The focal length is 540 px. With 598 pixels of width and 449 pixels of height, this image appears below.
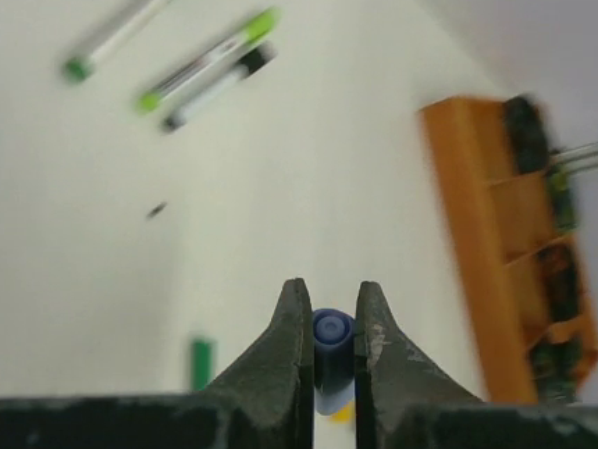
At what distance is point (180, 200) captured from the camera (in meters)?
0.320

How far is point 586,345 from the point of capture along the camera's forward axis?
684mm

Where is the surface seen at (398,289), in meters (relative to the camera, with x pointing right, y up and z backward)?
(0.085, -0.056, -0.459)

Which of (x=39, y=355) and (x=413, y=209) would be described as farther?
(x=413, y=209)

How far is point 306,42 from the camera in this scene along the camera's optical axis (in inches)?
16.95

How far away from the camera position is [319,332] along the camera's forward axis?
12.9cm

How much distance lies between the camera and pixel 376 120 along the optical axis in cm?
48.4

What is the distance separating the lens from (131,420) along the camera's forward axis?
34 millimetres

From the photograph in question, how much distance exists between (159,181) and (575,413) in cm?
29.8

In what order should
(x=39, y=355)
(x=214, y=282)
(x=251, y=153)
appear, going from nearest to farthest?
(x=39, y=355)
(x=214, y=282)
(x=251, y=153)

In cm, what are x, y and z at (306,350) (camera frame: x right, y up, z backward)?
(0.2, -2.3, -9.8)

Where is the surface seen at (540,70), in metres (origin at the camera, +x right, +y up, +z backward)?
(0.323, 0.207, -0.698)

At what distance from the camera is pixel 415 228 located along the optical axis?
496 millimetres

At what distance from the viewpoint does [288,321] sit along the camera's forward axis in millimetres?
111

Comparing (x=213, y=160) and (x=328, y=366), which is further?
(x=213, y=160)

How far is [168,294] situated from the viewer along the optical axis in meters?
0.303

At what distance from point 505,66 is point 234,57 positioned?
0.468 meters

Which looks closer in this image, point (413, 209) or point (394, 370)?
point (394, 370)

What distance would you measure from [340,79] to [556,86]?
42.8 cm

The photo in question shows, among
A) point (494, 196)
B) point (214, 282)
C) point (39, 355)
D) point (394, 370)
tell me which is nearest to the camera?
point (394, 370)

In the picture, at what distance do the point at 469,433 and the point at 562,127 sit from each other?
2.937ft

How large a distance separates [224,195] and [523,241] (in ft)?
1.207
